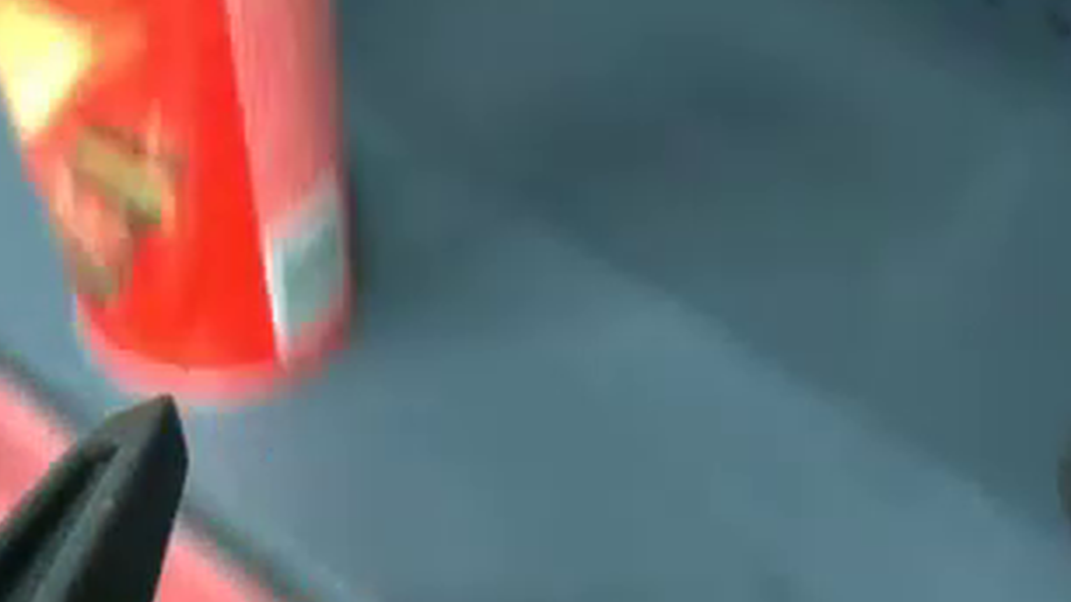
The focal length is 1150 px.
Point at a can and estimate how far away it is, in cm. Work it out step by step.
Position in the image: (152, 106)
Edge pixels: (10, 125), (339, 105)
Span in the image = √((339 - 10)² + (125 - 105)²) = 330 px
Actual span ≈ 6.2 cm
Depth = focal length × actual span / span in the image = 1150 × 6.2 / 330 = 21.6 cm
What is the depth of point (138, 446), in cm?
10.9
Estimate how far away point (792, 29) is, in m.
0.368
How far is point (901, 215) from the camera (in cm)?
33.5
